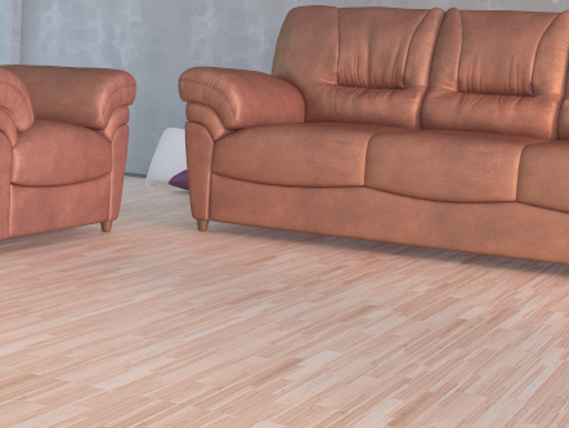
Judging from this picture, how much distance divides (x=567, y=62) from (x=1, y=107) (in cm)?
228

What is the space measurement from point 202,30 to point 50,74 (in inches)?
84.9

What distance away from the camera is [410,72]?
4.85m

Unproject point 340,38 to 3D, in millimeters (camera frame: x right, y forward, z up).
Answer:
(242, 4998, 766)

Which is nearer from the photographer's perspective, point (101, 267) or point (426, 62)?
point (101, 267)

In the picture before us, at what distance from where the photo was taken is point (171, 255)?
12.9 ft

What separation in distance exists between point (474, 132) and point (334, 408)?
249 cm

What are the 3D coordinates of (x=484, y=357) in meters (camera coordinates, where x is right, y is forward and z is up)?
(0.47, 2.75, -0.34)

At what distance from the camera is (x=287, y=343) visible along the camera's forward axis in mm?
2752

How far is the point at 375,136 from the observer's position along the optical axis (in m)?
4.25

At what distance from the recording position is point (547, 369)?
267 cm

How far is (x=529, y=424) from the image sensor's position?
87.6 inches

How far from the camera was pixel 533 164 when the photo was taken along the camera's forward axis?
157 inches

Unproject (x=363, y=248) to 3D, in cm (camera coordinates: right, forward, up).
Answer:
(30, 439, -13)

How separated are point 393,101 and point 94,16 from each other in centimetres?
255

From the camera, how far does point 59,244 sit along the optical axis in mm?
4018

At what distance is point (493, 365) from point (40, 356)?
3.41 feet

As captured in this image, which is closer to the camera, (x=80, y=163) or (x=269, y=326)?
(x=269, y=326)

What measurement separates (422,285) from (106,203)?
1.31 m

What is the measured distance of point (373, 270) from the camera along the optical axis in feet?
12.8

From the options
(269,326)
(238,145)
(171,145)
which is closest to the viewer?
(269,326)

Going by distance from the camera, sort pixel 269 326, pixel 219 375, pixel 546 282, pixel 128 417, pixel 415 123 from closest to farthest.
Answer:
pixel 128 417, pixel 219 375, pixel 269 326, pixel 546 282, pixel 415 123

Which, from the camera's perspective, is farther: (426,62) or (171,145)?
(171,145)
